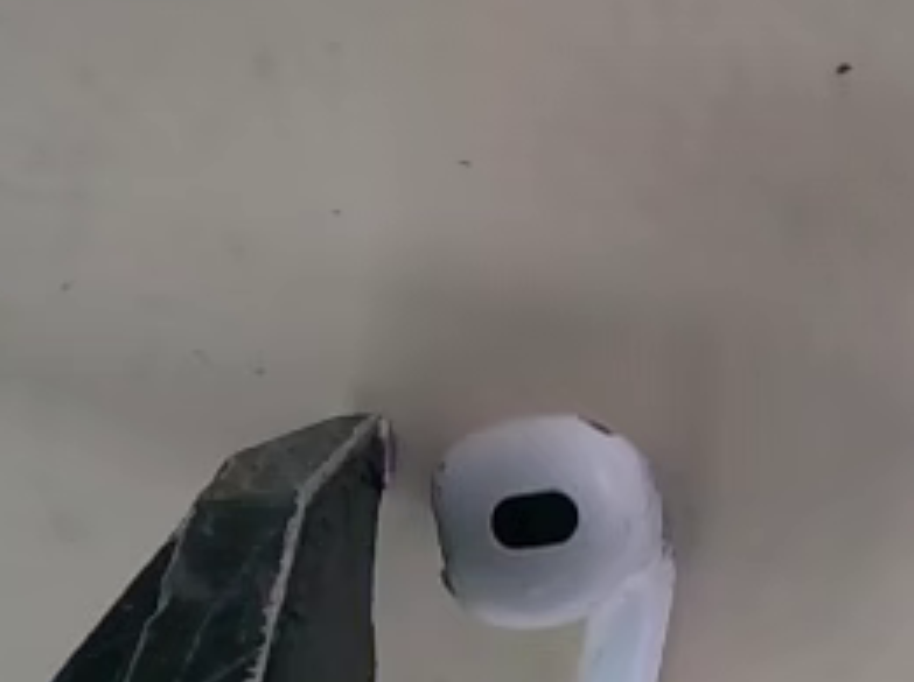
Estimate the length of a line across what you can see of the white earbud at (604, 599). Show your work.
Physical span ≈ 1.4 cm
Edge pixels: (493, 622), (672, 586)
Span in pixels = √((672 − 493)² + (622 − 586)²) = 183 px
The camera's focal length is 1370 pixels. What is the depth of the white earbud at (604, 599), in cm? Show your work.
Depth = focal length × physical span / span in pixels = 1370 × 1.4 / 183 = 10.5 cm
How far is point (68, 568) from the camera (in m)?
0.101
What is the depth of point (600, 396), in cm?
9.9
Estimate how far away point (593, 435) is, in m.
0.100
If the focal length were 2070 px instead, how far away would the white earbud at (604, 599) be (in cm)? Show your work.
Depth = focal length × physical span / span in pixels = 2070 × 1.4 / 183 = 15.8 cm
